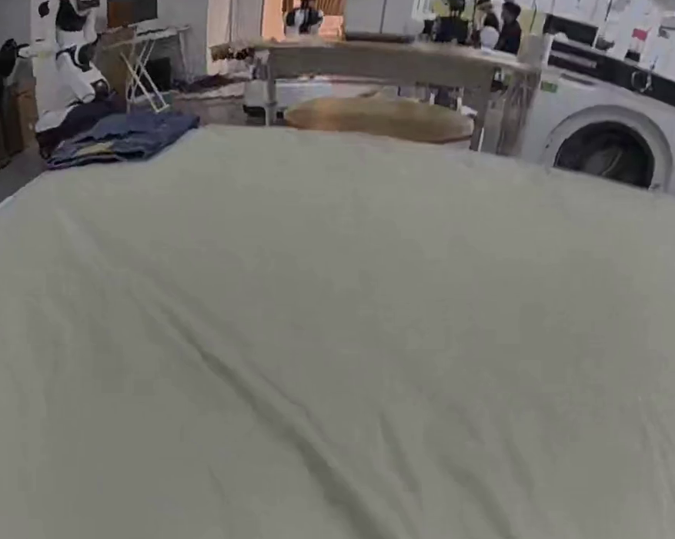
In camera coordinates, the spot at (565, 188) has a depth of 29.1 in.
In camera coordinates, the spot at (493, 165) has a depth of 32.0 in.
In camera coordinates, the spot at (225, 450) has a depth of 10.4 in.
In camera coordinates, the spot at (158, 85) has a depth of 190.1 in.
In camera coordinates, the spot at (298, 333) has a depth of 14.1 in.
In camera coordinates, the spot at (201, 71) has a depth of 208.2 in.
